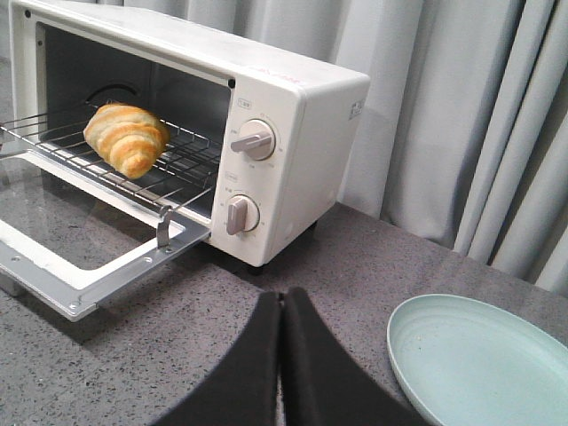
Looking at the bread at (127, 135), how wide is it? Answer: 81 millimeters
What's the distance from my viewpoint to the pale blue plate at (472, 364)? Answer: 409 millimeters
